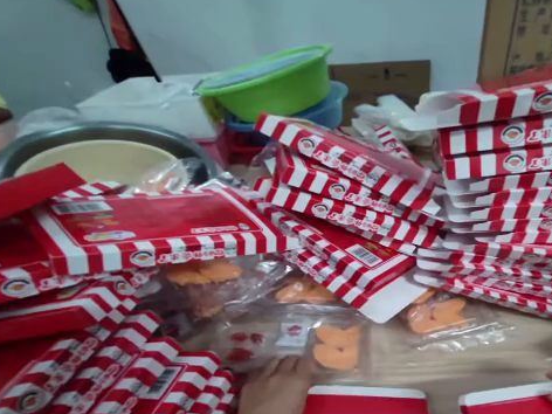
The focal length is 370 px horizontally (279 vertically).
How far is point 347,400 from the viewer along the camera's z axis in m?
0.341

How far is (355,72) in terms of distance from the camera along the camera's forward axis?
1848 millimetres

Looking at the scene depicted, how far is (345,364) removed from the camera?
1.282 feet

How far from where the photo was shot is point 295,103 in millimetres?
881

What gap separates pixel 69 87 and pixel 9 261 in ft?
6.515

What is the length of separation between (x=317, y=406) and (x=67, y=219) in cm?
33.3

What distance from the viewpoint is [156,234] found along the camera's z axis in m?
0.373

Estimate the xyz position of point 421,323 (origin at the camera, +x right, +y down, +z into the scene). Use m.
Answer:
(0.179, 0.194, 0.415)

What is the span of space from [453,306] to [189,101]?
2.573 feet

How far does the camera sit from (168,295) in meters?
0.506

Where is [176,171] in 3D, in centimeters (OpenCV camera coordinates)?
(-16.3, -7.1, 75.6)

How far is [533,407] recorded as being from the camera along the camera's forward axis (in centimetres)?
22.6

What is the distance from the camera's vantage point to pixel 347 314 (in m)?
0.439

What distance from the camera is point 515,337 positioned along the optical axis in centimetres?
37.0

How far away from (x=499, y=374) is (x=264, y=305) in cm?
31.6

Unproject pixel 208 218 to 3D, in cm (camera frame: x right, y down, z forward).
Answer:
(-6.5, 2.0, 41.8)

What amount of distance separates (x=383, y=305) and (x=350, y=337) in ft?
0.233
